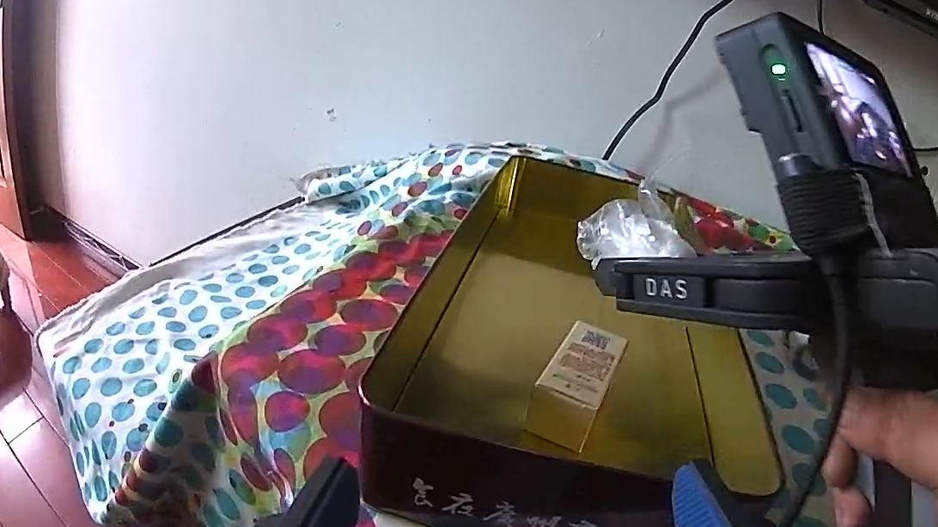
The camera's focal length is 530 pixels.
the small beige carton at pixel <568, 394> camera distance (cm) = 22
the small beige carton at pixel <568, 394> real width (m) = 0.03
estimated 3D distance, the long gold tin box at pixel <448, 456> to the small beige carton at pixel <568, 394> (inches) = 3
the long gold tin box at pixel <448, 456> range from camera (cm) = 17
